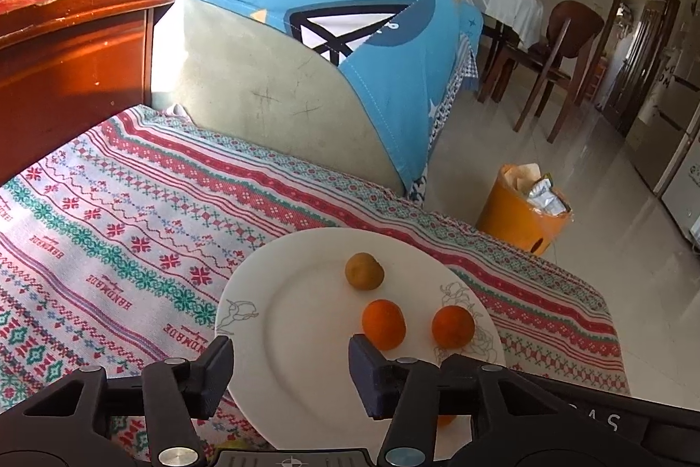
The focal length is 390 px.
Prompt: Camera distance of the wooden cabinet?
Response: 231 mm

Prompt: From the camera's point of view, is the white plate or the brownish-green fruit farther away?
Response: the brownish-green fruit

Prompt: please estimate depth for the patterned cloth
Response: 262 mm

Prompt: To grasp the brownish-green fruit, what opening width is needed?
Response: 25 mm

